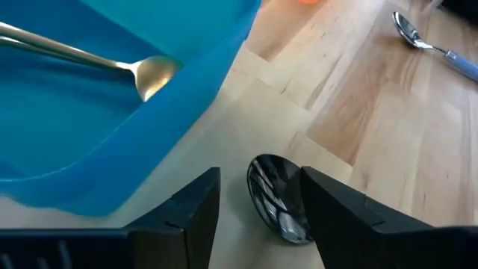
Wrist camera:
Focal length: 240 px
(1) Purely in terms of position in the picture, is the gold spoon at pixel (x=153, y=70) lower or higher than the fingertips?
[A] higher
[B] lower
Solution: A
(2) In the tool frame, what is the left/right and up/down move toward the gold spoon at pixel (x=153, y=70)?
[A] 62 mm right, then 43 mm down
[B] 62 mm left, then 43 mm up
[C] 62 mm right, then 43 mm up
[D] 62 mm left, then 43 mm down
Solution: B
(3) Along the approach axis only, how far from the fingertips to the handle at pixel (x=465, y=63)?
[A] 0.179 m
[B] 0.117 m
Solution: A
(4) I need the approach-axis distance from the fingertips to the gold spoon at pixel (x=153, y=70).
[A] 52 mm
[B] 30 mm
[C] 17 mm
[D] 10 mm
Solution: A
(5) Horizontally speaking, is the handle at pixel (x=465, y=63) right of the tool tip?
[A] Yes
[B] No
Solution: A
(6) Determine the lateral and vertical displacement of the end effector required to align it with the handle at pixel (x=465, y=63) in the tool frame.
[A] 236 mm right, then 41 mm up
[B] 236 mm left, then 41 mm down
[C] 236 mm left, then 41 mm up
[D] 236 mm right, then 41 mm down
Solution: A
